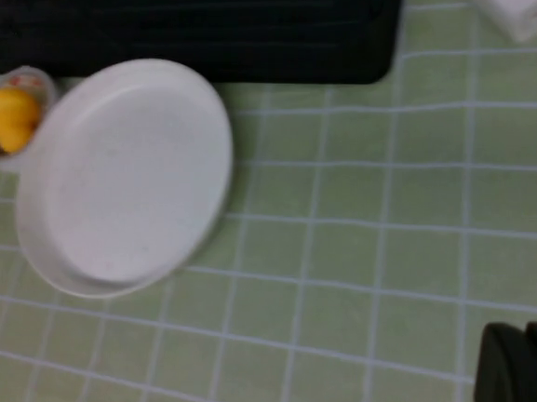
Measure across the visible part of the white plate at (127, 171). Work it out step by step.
True size ≈ 18.3 cm
Edge pixels: (70, 292), (179, 65)
Size in the image = √((179 - 70)² + (292 - 65)²) = 252 px
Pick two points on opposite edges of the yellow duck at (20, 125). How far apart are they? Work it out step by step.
True size ≈ 4.9 cm
Edge pixels: (20, 89), (20, 150)
Size in the image = 150 - 89 = 61 px
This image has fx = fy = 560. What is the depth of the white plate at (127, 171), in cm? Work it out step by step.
Distance = focal length · true size / size in the image = 560 · 18.3 / 252 = 40.7 cm
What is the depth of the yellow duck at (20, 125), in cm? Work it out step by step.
Distance = focal length · true size / size in the image = 560 · 4.9 / 61 = 45.0 cm
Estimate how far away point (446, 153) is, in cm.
34.3
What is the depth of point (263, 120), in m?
0.40
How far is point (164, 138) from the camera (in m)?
0.43
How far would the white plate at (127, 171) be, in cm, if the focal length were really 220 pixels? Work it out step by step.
Distance = focal length · true size / size in the image = 220 · 18.3 / 252 = 16.0 cm
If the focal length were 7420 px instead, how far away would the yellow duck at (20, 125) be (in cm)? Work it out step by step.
Distance = focal length · true size / size in the image = 7420 · 4.9 / 61 = 596.0 cm
